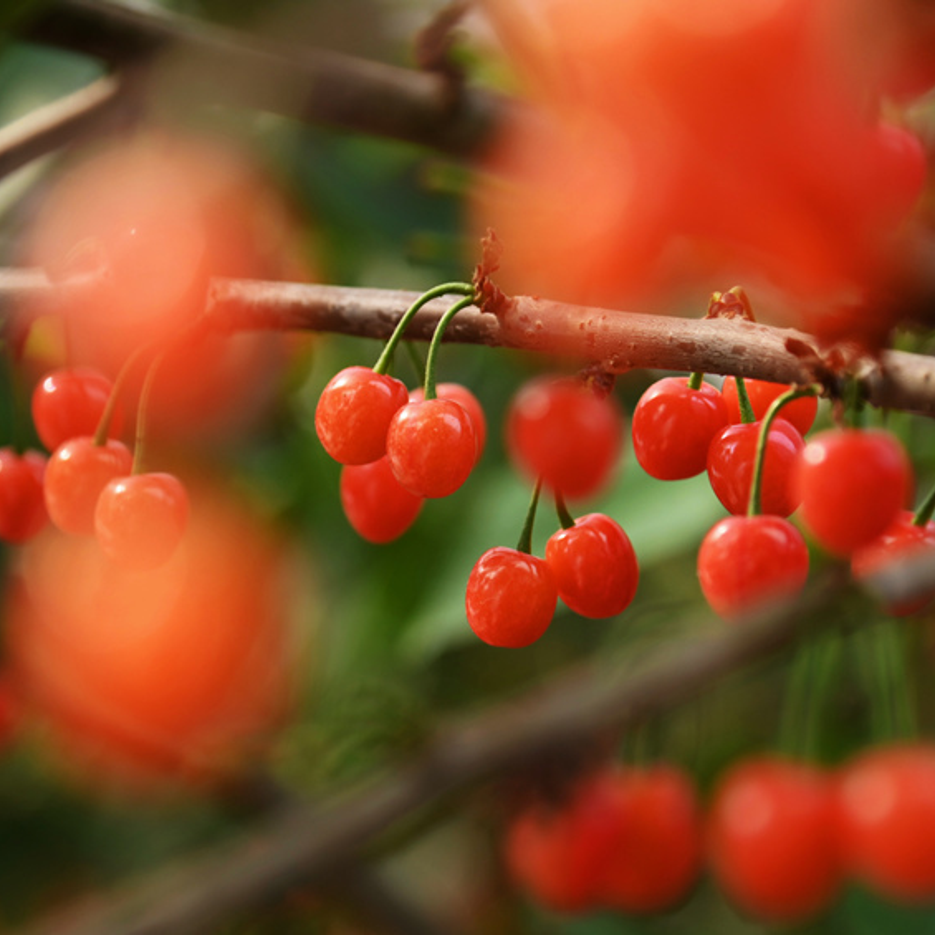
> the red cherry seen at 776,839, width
~13 millimeters
